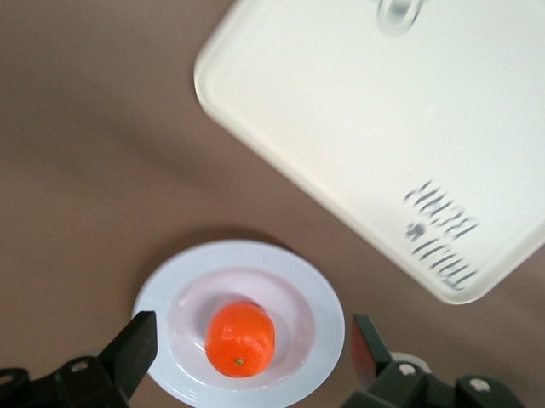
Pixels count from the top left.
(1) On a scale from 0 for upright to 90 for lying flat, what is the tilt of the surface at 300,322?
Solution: 71 degrees
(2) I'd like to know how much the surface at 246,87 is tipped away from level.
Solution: 1 degree
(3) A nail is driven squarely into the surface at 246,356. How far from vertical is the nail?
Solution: 10 degrees
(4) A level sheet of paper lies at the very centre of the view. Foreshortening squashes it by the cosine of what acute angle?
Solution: 17 degrees
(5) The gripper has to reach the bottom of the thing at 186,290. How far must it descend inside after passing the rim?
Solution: 17 mm
